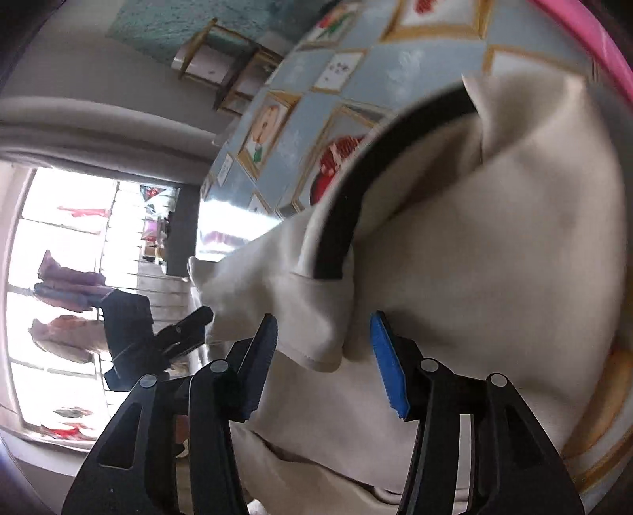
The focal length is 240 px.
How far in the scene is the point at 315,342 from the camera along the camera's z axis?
0.448 feet

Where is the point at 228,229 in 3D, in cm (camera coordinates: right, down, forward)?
(-14.5, -4.5, 35.0)

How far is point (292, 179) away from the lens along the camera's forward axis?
23.9cm

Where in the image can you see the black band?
(348, 197)

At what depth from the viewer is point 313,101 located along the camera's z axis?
0.773 ft

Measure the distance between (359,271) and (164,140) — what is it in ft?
6.001

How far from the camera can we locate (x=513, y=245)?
7.5cm

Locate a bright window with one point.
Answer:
(63, 245)

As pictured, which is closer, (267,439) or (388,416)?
(388,416)

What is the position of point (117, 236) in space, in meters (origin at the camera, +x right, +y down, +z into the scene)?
(-2.068, -0.232, 1.800)

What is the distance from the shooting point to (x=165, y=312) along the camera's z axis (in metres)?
2.024

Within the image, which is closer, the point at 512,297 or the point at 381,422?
the point at 512,297

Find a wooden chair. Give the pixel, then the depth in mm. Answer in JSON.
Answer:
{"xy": [222, 63], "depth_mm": 1131}

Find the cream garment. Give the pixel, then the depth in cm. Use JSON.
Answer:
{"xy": [494, 277], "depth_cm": 8.2}

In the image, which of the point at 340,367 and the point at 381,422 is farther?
the point at 340,367

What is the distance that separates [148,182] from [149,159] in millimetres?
175

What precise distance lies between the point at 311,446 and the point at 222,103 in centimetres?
135.7

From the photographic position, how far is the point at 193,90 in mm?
1228

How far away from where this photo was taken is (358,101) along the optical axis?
7.21 inches

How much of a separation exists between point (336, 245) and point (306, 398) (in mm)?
120

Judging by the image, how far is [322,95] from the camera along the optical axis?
0.224 meters
